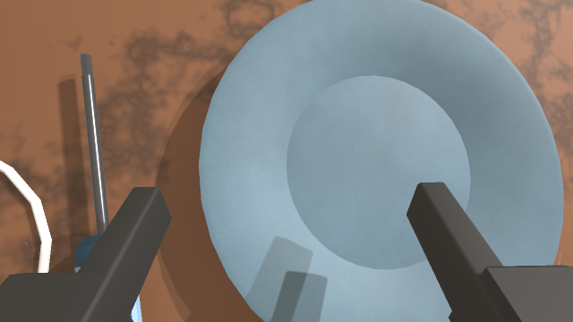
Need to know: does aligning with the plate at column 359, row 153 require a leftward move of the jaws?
no
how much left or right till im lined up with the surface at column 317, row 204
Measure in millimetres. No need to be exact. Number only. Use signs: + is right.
14
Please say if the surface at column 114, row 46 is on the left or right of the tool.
left
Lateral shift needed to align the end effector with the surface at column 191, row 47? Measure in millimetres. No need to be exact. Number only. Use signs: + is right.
-48
